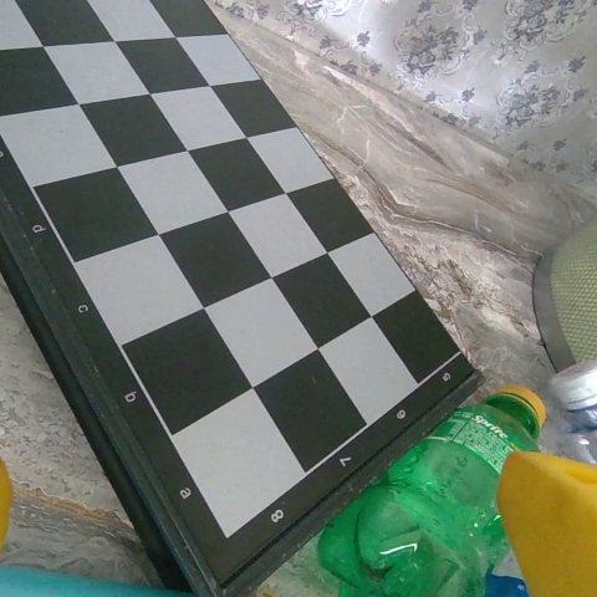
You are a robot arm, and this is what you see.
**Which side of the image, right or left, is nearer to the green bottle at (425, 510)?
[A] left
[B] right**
B

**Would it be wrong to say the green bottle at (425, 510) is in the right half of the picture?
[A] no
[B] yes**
A

